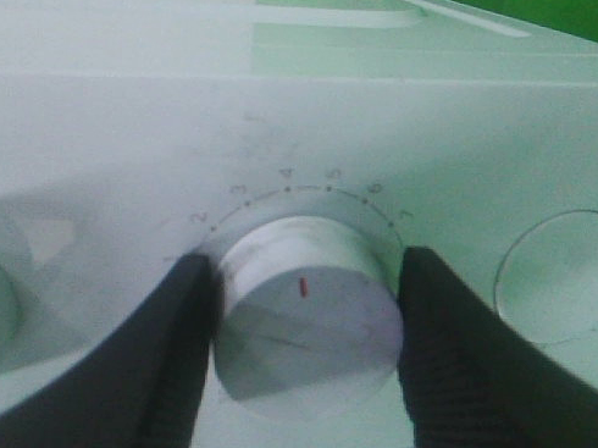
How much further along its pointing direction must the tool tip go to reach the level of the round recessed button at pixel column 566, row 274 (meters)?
0.015 meters
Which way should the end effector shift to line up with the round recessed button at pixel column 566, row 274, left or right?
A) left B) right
B) right
